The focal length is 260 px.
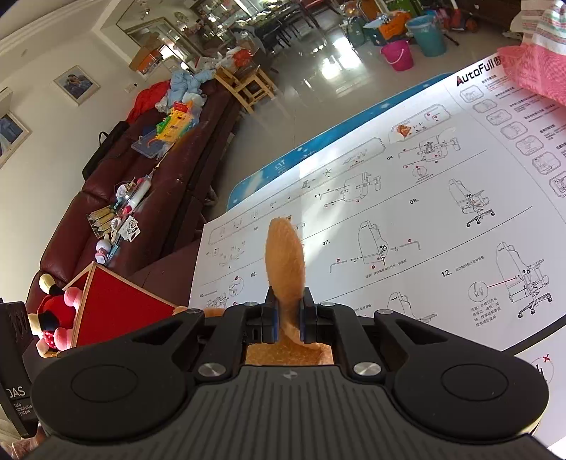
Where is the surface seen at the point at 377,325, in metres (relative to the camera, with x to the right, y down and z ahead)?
(0.029, 0.032, 0.082)

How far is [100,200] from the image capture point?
1.598 metres

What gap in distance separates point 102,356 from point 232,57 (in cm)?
309.7

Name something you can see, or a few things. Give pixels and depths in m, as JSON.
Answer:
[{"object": "red box", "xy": [117, 311], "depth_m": 0.350}]

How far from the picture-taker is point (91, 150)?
1.818 m

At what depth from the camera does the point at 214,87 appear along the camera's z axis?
229.3cm

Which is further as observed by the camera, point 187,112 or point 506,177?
point 187,112

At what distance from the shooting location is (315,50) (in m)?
2.783

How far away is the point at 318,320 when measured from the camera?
0.098 meters

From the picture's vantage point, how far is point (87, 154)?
1.777 metres

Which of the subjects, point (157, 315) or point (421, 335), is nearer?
point (421, 335)

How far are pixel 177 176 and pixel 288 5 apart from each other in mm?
4077

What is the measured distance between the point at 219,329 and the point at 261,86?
2.658m

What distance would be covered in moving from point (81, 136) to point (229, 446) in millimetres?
2712

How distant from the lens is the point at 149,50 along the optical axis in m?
2.218

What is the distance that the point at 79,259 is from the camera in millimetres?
1328

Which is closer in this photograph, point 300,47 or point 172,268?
point 172,268

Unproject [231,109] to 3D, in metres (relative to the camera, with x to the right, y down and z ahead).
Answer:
(-0.569, -1.137, 2.284)
